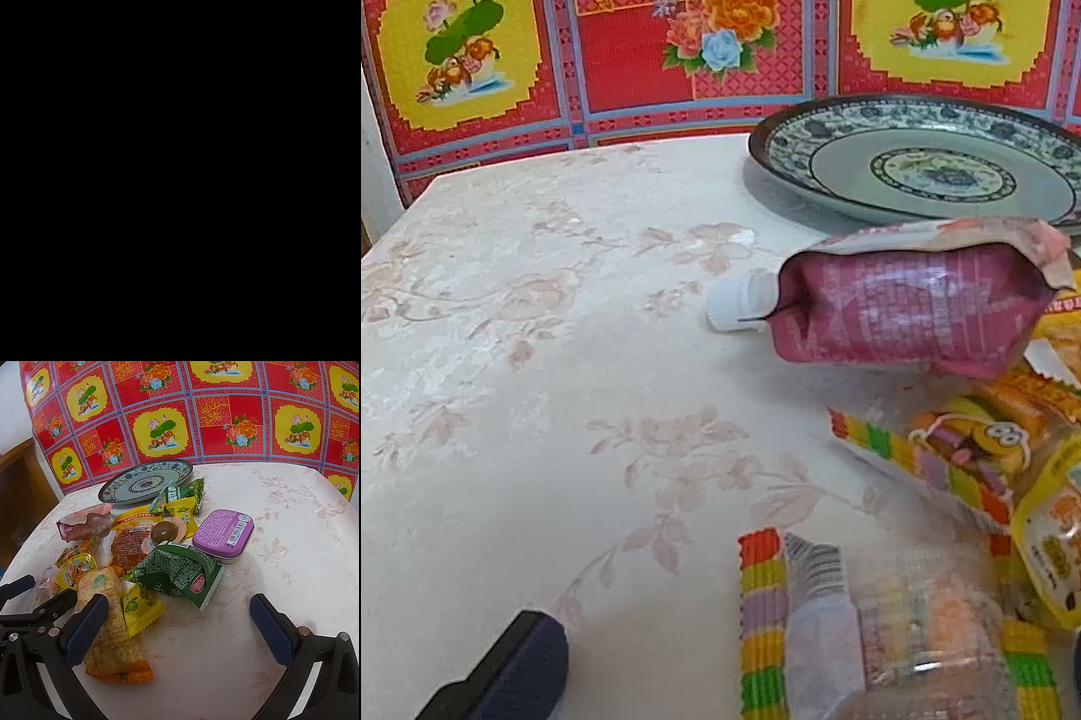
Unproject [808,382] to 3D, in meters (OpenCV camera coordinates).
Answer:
(0.024, 0.006, 0.165)

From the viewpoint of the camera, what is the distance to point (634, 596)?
121 millimetres

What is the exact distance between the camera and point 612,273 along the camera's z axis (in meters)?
0.220

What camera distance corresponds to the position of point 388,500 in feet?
0.492

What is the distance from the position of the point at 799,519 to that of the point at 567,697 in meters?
0.064

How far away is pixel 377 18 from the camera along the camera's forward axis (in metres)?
0.307

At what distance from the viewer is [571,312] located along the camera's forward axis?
0.204 m

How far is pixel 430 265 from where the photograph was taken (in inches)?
9.87

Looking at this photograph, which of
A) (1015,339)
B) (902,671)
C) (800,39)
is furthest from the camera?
(800,39)

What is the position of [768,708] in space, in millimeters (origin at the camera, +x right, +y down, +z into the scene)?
(7, 61, 95)

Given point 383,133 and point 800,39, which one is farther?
point 383,133

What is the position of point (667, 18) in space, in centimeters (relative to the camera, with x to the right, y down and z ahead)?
(-3.8, -19.7, 31.3)

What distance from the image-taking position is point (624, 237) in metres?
0.241

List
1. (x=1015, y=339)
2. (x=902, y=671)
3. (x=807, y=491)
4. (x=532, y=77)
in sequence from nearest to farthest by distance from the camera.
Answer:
(x=902, y=671) < (x=1015, y=339) < (x=807, y=491) < (x=532, y=77)

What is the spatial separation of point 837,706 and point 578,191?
0.262 meters

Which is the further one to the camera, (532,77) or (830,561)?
(532,77)

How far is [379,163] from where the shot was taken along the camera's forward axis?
0.378 m

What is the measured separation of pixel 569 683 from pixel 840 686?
0.187 ft

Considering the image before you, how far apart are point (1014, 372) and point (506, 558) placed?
4.96 inches

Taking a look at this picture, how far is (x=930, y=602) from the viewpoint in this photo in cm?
9.0

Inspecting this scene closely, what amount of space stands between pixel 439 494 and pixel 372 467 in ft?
0.103

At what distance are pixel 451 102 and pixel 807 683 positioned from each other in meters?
0.393
